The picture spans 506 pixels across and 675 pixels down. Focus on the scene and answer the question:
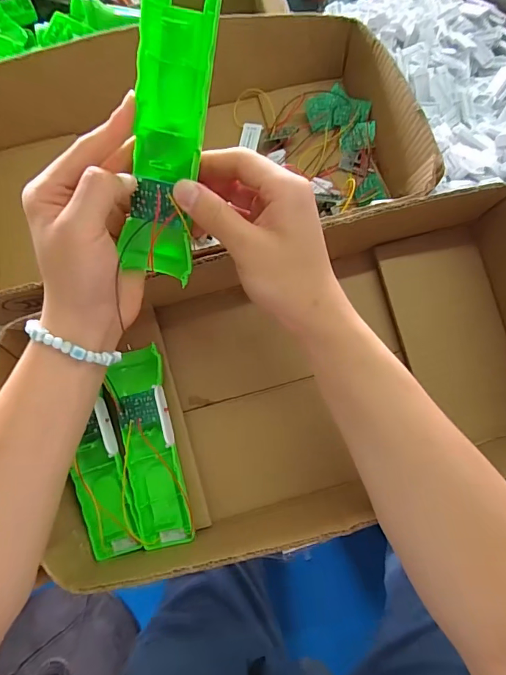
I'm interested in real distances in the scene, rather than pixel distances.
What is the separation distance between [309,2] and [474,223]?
737mm

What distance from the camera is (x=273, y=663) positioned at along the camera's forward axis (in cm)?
47.6

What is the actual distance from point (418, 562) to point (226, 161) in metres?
0.28

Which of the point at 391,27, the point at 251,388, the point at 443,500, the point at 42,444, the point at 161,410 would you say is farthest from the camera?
the point at 391,27

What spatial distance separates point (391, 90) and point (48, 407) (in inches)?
15.94

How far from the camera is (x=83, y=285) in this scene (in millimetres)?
252

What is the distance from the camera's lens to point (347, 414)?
0.27 m

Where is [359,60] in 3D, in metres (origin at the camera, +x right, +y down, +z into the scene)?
(0.109, -0.282, 0.455)

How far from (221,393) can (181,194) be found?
183 millimetres

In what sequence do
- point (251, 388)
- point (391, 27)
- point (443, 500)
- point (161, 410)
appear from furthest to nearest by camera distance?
point (391, 27), point (251, 388), point (161, 410), point (443, 500)

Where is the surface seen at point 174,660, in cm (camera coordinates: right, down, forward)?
(-9.4, 38.4, 48.1)

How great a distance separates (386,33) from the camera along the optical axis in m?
0.62

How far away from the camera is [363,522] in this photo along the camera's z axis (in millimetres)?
291

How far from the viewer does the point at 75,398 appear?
0.28 m

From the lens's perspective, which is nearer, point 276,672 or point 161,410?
point 161,410

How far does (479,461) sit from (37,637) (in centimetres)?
110.7

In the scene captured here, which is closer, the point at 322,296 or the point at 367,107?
the point at 322,296

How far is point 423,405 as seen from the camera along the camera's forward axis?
253 mm

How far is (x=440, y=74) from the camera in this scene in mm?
611

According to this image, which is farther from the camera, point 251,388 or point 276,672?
point 276,672

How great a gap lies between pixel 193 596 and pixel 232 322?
0.41m

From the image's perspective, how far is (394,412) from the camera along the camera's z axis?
25.6cm

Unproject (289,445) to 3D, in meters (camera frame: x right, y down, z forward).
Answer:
(0.031, 0.094, 0.364)
